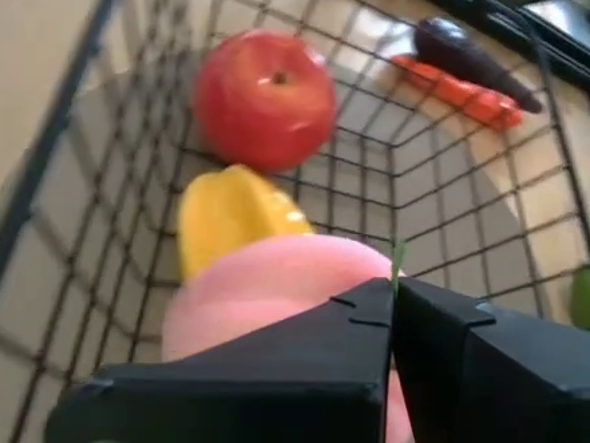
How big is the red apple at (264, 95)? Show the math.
Physical size ~ 7.9 cm
Opposite edges: (264, 30), (264, 171)
Apparent size = 171 - 30 = 141 px
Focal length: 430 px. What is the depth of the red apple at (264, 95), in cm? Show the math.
Distance = focal length * physical size / apparent size = 430 * 7.9 / 141 = 24.1 cm
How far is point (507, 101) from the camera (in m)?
0.445
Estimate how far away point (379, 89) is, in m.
0.393
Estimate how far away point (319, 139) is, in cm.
24.6
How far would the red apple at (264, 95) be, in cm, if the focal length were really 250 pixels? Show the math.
Distance = focal length * physical size / apparent size = 250 * 7.9 / 141 = 14.0 cm
